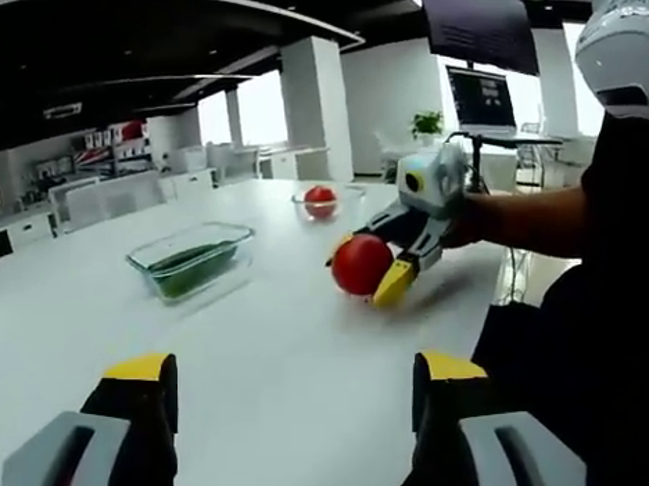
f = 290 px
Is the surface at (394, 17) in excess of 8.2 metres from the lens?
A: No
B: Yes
A
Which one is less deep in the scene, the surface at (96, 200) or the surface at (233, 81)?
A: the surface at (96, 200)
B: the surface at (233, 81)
A
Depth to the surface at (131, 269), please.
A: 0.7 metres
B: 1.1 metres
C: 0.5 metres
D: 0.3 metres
C
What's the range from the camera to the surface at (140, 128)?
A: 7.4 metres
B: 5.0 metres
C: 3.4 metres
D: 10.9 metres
B
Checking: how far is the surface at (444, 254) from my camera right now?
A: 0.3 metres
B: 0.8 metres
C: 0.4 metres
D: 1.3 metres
C
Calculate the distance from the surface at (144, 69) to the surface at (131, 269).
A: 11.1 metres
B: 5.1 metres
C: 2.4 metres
B
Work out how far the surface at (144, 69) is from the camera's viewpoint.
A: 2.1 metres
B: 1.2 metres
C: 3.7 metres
C
